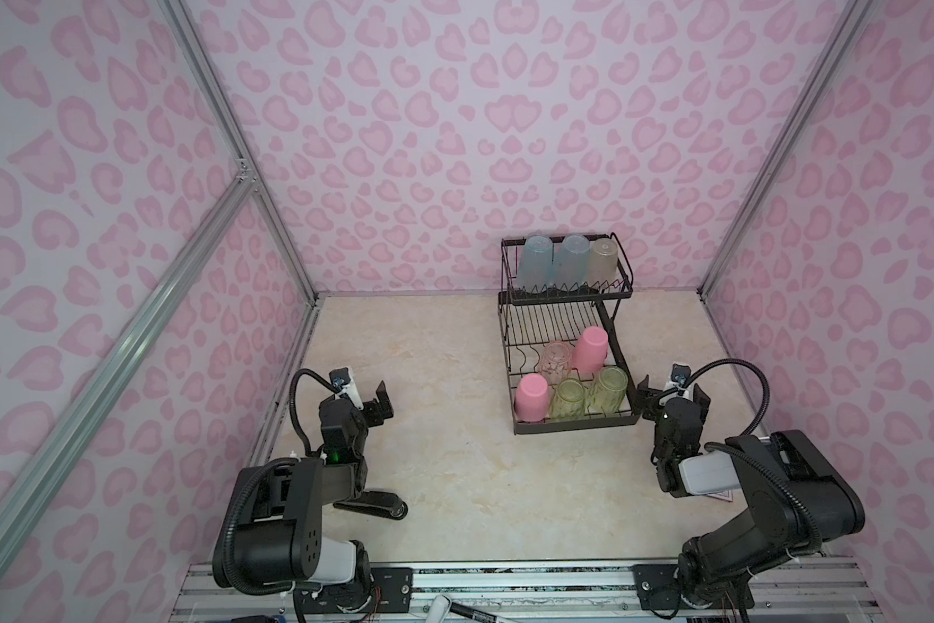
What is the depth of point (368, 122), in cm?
89.2
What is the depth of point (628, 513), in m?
0.84
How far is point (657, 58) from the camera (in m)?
0.81
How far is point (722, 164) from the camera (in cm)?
96.7
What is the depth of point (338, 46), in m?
0.79
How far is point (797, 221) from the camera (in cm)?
91.8
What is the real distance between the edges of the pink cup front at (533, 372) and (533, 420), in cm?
11.6
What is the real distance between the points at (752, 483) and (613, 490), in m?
0.41
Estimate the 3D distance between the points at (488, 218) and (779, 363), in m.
0.79
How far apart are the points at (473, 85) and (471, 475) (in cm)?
81.4
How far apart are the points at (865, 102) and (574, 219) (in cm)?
57.7
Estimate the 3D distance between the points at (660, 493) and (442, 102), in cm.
93.8
